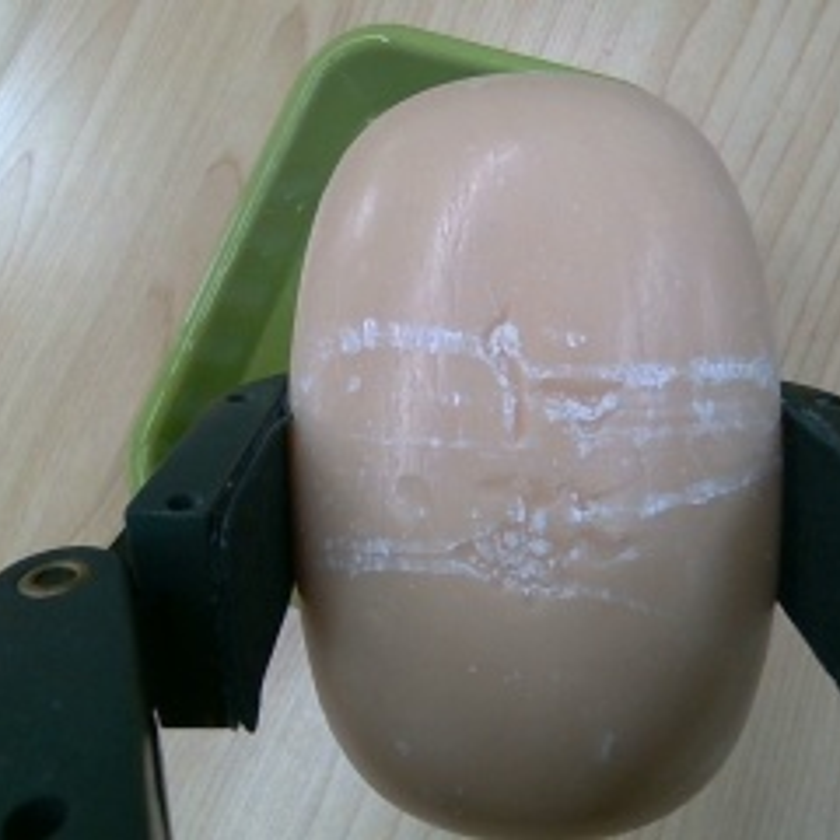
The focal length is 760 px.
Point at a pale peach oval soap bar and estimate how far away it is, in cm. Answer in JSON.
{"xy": [537, 474], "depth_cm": 7.7}
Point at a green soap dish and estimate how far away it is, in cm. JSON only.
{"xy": [383, 61], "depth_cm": 18.0}
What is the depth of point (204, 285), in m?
0.17
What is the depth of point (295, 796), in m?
0.18
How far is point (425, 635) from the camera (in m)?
0.08
